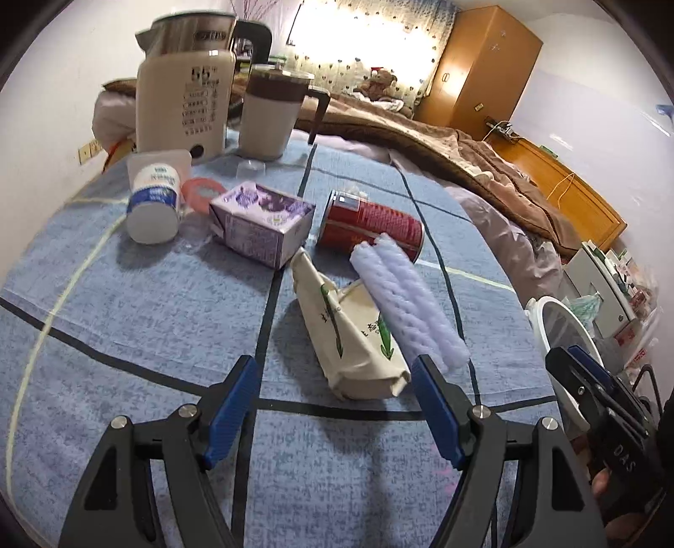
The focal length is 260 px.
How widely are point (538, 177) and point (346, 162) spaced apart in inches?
65.62

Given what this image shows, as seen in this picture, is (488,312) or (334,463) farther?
(488,312)

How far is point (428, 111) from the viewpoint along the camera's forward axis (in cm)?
193.3

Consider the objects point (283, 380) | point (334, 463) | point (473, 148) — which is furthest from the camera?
point (473, 148)

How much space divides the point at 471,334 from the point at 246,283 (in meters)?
0.196

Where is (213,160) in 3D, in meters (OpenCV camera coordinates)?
(-0.161, -0.176, 0.293)

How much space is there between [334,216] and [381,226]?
3.9 centimetres

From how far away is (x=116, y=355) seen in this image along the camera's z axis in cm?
11.2

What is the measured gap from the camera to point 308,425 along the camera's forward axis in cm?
12.6

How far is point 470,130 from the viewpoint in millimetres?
1632

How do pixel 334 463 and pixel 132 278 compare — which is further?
pixel 132 278

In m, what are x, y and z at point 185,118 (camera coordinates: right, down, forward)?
(-0.178, -0.207, 0.223)

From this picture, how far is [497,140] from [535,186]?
659mm

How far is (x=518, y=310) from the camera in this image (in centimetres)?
25.9

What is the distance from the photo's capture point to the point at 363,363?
0.119 m

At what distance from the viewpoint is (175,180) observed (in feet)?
0.558

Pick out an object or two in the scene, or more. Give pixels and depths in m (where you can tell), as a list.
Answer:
- small white bottle (154, 202): 0.147 m
- white bin (544, 308)
- mug (270, 114): 0.277 m
- purple carton (263, 224): 0.174 m
- pale purple foam roll (407, 304): 0.161 m
- red can (371, 230): 0.199 m

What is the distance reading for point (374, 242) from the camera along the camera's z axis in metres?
0.189
